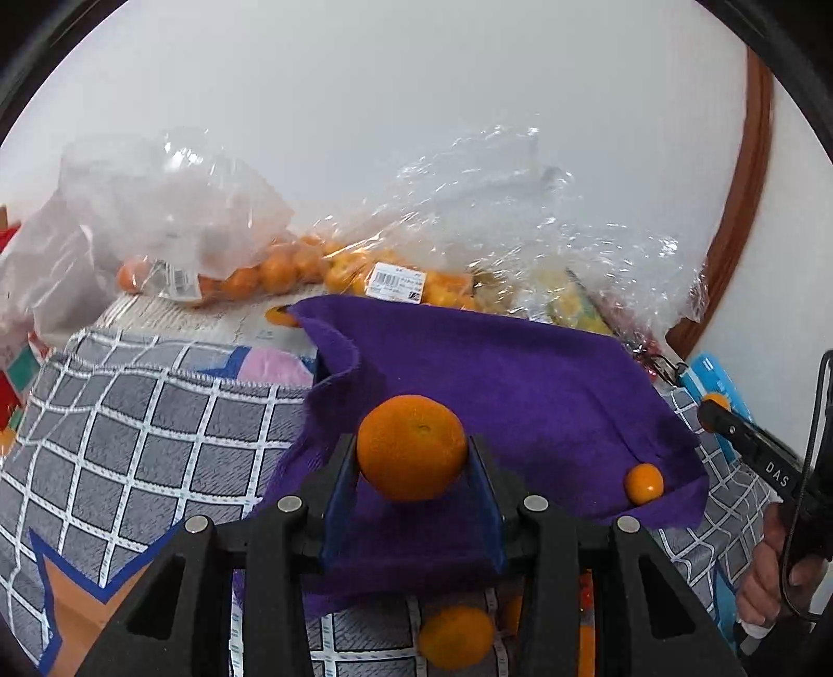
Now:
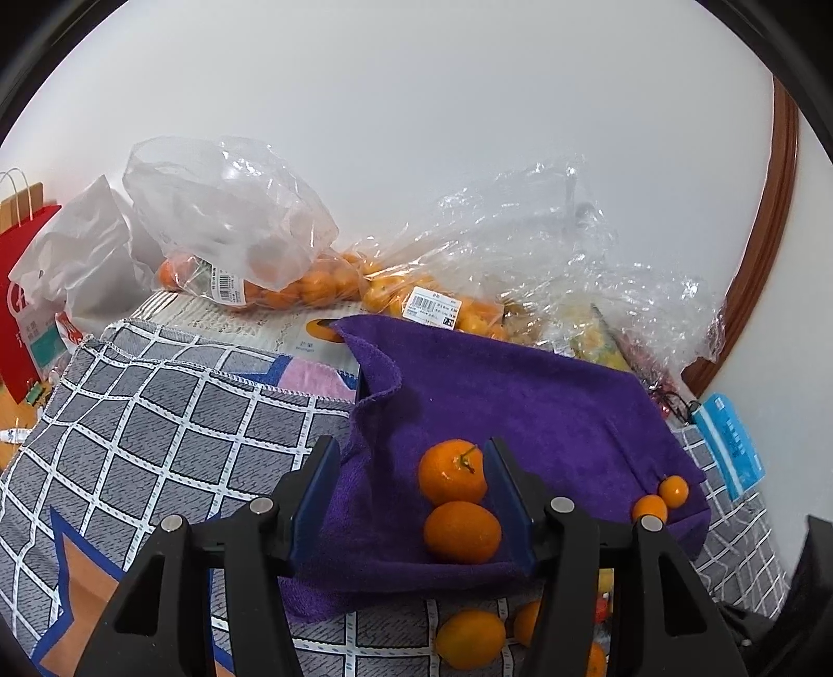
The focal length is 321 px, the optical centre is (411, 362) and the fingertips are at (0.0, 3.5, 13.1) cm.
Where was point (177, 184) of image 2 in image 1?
[114, 182]
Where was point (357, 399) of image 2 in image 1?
[314, 384]
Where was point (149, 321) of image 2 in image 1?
[111, 327]
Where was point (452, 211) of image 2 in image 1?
[410, 181]
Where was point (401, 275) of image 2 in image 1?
[361, 252]
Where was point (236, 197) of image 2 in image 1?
[178, 188]
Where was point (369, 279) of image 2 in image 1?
[329, 259]
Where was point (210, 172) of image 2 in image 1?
[148, 165]
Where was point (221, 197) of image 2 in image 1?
[161, 189]
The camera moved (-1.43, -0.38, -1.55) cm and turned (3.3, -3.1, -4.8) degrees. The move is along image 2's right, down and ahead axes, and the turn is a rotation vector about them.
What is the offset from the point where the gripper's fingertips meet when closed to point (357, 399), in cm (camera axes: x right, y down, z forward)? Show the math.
In image 1: (314, 384)
Lens distortion: too large to triangulate
Depth by eye ≈ 20.9 cm
Right of the camera = (x − centre x) × depth ÷ focal length = (357 − 411) × 20.9 ÷ 321 = -3.5 cm
Down from the camera = (y − centre y) × depth ÷ focal length = (399 − 362) × 20.9 ÷ 321 = 2.4 cm
From the fingertips = (right, down, depth) − fingertips = (-3.5, 2.4, 20.9) − (0.0, 3.5, 13.1) = (-3.5, -1.1, 7.8) cm
Would closing now pinch that exact spot? no
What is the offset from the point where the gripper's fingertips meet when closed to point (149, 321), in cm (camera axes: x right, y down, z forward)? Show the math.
In image 1: (111, 327)
Lens distortion: too large to triangulate
Depth by eye ≈ 21.8 cm
Right of the camera ≈ -23.9 cm
Down from the camera ≈ -3.7 cm
From the fingertips = (right, down, depth) − fingertips = (-23.9, -3.7, 21.8) − (0.0, 3.5, 13.1) = (-23.9, -7.2, 8.7) cm
Would closing now pinch that exact spot? no
